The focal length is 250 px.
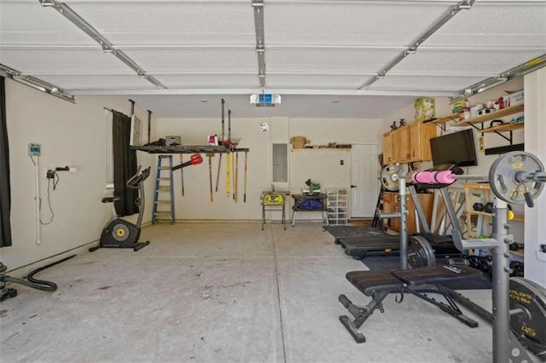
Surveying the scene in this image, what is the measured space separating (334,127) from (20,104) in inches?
241

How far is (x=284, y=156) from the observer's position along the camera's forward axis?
677 cm

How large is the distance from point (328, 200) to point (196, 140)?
3.89 m

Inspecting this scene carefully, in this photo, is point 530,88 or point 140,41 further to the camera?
point 530,88

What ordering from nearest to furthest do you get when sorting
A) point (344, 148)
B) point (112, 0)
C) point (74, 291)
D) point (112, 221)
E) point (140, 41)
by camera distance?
point (112, 0), point (140, 41), point (74, 291), point (112, 221), point (344, 148)

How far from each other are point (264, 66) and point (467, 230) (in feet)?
12.3

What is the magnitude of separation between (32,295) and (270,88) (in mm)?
3664

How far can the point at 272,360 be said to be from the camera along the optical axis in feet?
5.56

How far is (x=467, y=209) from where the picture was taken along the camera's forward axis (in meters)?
3.51

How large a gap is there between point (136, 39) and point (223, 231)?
14.1 ft

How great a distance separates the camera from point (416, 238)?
2867 millimetres

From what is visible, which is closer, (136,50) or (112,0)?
(112,0)

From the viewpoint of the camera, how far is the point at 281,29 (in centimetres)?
207

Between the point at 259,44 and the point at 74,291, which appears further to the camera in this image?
the point at 74,291

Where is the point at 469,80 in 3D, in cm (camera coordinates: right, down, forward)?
(250, -128, 316)

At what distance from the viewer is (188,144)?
6.75 meters

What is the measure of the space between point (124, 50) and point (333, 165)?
17.8ft

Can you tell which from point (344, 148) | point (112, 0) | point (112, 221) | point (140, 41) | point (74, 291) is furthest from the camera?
point (344, 148)

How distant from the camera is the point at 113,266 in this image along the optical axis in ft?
11.5

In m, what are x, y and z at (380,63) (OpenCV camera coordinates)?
(1.16, -1.28, 2.69)

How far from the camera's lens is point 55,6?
69.4 inches

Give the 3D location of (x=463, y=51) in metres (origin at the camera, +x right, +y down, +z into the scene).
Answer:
(1.84, -1.26, 2.40)

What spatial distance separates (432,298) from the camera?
8.07 feet
